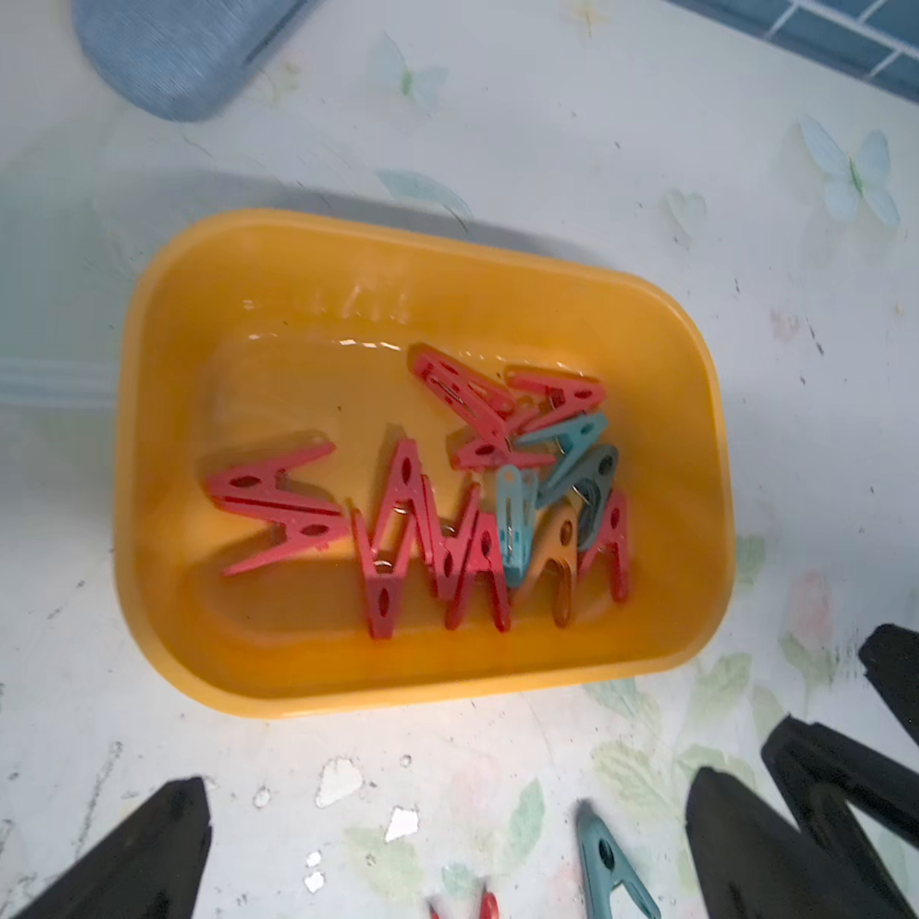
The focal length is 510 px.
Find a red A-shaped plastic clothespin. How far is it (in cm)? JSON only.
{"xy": [246, 489], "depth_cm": 22.0}
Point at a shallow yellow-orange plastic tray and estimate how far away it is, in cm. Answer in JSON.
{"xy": [282, 308], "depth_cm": 23.2}
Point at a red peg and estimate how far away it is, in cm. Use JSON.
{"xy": [384, 582], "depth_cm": 23.5}
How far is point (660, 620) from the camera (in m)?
0.247
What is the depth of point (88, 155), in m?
0.227
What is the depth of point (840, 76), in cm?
42.4
